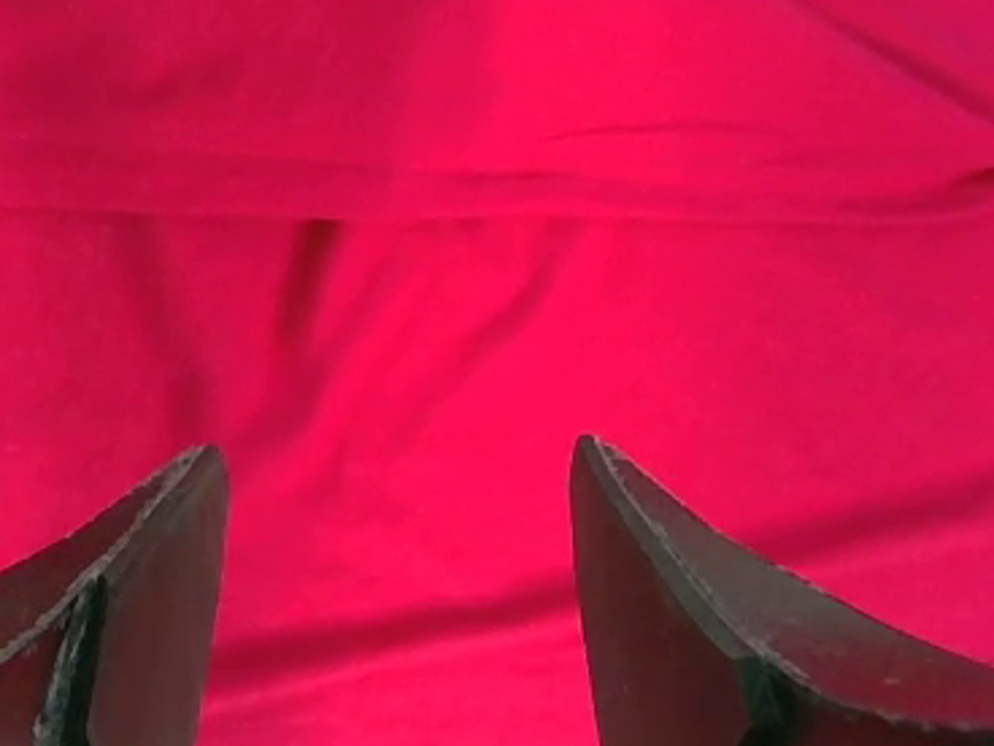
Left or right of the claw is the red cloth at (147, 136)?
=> left
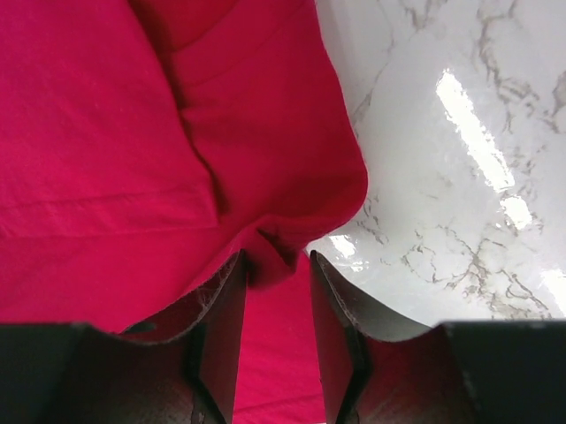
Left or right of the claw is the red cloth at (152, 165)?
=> left
